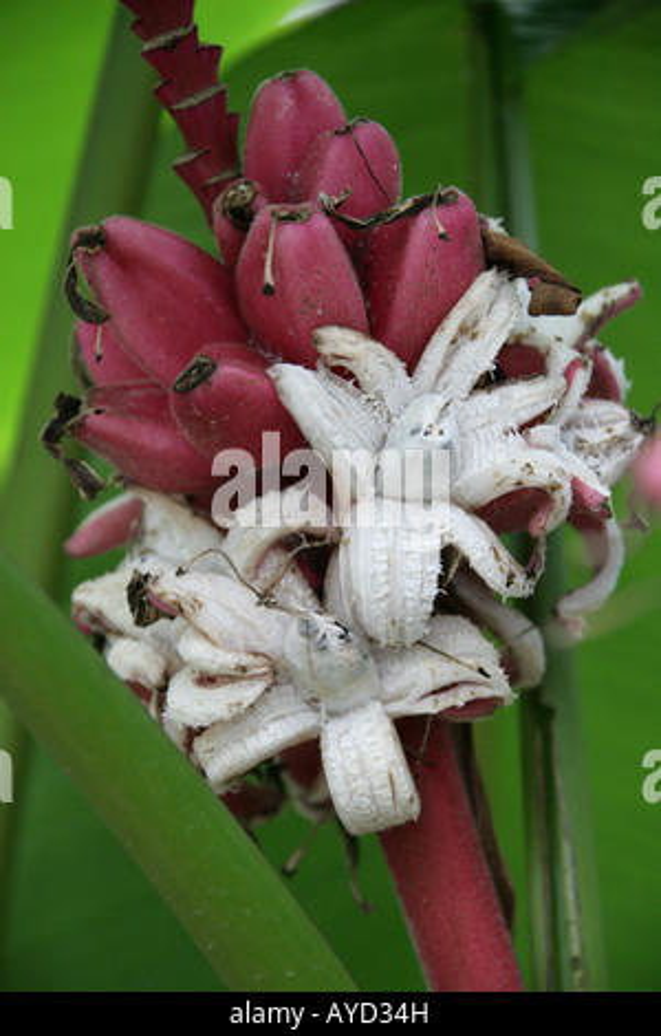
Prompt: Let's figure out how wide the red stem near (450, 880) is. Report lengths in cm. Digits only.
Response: 2.8

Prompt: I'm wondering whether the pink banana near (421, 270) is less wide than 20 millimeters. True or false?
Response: false

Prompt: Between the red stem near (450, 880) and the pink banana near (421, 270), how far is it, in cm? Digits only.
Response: 18.3

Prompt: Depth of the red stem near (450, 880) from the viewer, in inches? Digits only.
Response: 21.5

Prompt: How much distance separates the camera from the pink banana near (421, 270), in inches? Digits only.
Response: 20.6

